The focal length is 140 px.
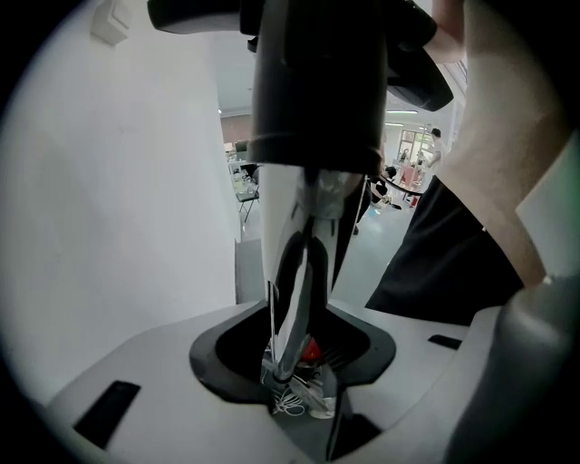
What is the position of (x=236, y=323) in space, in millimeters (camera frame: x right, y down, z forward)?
(-31, 52, 66)

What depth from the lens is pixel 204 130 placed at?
0.777m

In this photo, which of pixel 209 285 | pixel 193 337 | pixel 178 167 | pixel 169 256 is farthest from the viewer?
pixel 209 285

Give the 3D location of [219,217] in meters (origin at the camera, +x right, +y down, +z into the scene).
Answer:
(-0.556, -0.119, 1.008)

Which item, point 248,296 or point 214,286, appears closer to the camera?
point 214,286

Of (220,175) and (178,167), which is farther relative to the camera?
(220,175)

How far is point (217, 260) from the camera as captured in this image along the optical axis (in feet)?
2.496

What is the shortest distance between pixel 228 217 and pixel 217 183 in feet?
1.254

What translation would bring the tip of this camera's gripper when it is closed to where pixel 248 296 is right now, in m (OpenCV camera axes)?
(-0.343, 0.471, 0.913)

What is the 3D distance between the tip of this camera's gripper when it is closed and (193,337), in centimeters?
8.3

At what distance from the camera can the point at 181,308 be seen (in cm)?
30.4

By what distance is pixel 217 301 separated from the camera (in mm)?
581

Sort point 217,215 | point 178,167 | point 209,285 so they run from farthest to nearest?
point 217,215
point 209,285
point 178,167

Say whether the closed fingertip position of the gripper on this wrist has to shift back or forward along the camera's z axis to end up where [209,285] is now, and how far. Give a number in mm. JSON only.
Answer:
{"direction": "forward", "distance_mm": 445}

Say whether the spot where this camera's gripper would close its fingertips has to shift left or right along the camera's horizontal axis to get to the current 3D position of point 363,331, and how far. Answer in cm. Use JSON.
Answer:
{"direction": "right", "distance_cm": 3.0}

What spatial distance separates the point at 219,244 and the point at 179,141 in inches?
25.50

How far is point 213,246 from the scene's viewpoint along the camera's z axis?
0.732 meters

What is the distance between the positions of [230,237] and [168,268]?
99.3 cm

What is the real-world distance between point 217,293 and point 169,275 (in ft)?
1.246

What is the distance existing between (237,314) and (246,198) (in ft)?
7.382

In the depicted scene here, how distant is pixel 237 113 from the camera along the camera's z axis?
3.855 metres

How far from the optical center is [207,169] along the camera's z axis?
841 millimetres

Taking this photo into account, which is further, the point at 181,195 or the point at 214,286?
the point at 214,286

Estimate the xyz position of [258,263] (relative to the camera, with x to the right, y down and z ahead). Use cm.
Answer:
(-29.8, 29.6, 125.9)

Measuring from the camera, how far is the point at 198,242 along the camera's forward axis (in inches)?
21.71

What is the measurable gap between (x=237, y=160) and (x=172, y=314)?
3.654m

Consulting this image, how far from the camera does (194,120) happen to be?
573 millimetres
